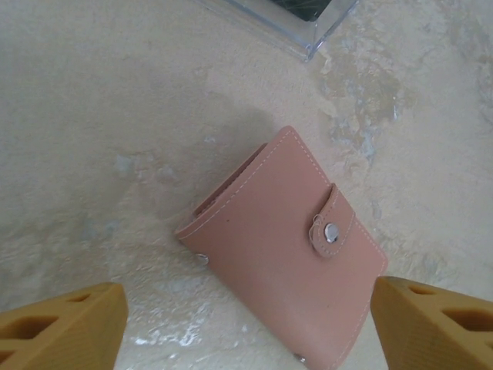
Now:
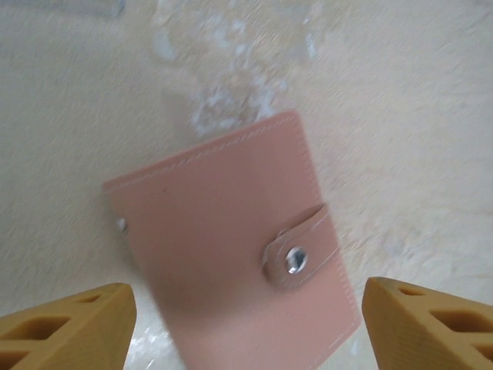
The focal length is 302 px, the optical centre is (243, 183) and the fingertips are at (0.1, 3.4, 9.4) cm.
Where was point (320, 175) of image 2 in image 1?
[390, 195]
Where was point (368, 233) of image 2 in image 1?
[415, 248]
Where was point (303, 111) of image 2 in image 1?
[387, 150]
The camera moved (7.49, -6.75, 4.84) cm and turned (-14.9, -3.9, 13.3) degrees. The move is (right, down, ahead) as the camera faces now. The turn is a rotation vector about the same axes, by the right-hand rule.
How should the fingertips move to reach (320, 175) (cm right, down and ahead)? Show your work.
Match in image 1: (390, 195)
Lens distortion: small
With the camera's turn undone = (390, 195) rotated by (14.9, 3.9, -13.3) degrees = (412, 75)
Parallax in y = 75 - 175 = -100 px
Pixels from centre = 75 - 183 = -108 px
Depth = (focal length × move down - pixels from centre × move ahead) / parallax = (302 × (-6.75) - (-108) × 4.84) / (-100) = (-2038.5 - (-522.72)) / (-100) = -1515.78 / (-100) = 15.2 cm
Right of the camera = (x - centre x) × depth / focal length = (320 - 243) × 15.2 / 302 = 3.9 cm
Down from the camera = (y - centre y) × depth / focal length = (175 - 183) × 15.2 / 302 = -0.4 cm
Offset = (right, down, depth) - fingertips = (3.9, -0.4, 15.2) - (0.1, 3.4, 9.4) = (3.8, -3.8, 5.8) cm
If I closed now, would that point be between the fingertips? no
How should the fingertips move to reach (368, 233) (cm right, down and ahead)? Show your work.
Match in image 1: (415, 248)
Lens distortion: small
With the camera's turn undone = (415, 248) rotated by (14.9, 3.9, -13.3) degrees = (444, 125)
Parallax in y = 125 - 233 = -108 px
Pixels from centre = 125 - 183 = -58 px
Depth = (focal length × move down - pixels from centre × move ahead) / parallax = (302 × (-6.75) - (-58) × 4.84) / (-108) = (-2038.5 - (-280.72)) / (-108) = -1757.78 / (-108) = 16.3 cm
Right of the camera = (x - centre x) × depth / focal length = (368 - 243) × 16.3 / 302 = 6.7 cm
Down from the camera = (y - centre y) × depth / focal length = (233 - 183) × 16.3 / 302 = 2.7 cm
Offset = (right, down, depth) - fingertips = (6.7, 2.7, 16.3) - (0.1, 3.4, 9.4) = (6.6, -0.7, 6.9) cm
If I closed now, would that point be between the fingertips? no
